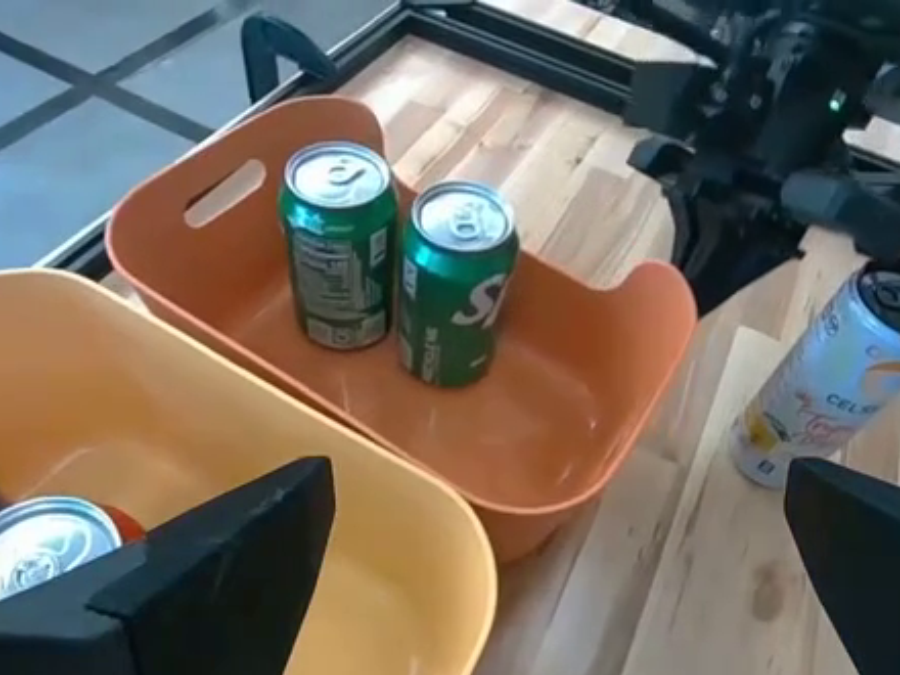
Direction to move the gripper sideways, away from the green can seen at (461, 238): right.
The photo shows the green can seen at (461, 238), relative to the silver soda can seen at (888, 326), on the left.
